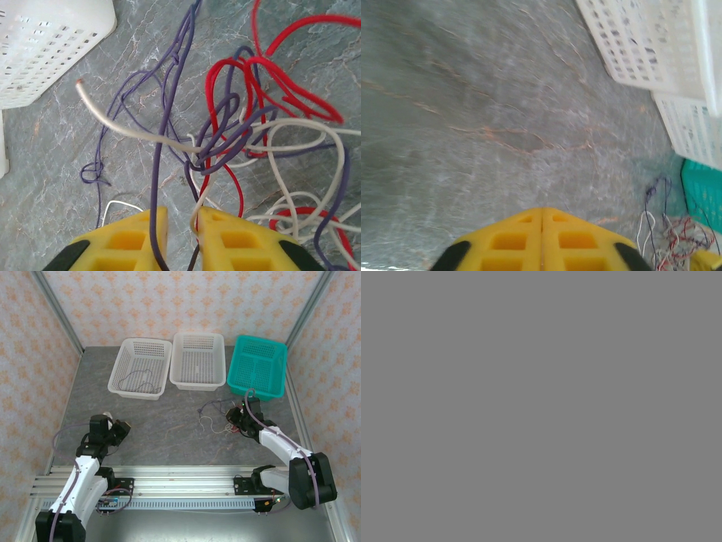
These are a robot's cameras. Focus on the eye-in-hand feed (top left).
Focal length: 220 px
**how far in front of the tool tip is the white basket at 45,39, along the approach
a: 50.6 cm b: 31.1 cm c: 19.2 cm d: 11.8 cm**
d: 11.8 cm

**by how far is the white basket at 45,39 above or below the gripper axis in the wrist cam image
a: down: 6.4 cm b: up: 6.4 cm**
b: up: 6.4 cm

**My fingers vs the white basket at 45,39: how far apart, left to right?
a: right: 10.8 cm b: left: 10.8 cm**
b: left: 10.8 cm

